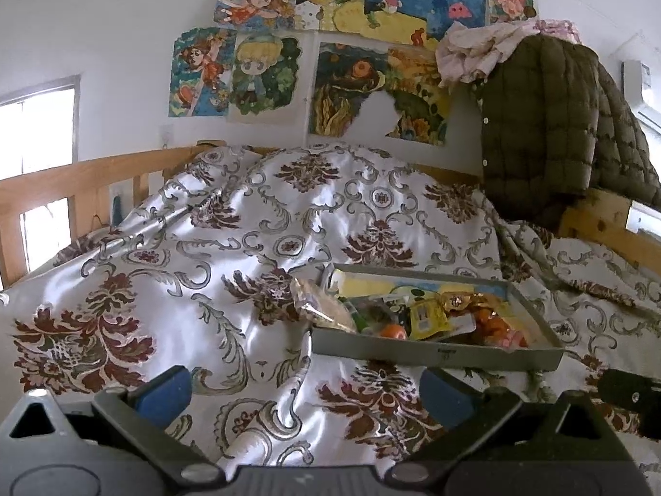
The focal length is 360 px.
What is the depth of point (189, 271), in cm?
47.3
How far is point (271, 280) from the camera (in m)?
0.600
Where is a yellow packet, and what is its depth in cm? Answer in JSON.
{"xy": [428, 317], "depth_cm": 47.2}
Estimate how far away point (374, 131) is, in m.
1.242
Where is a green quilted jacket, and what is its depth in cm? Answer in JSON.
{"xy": [562, 132], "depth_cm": 71.0}
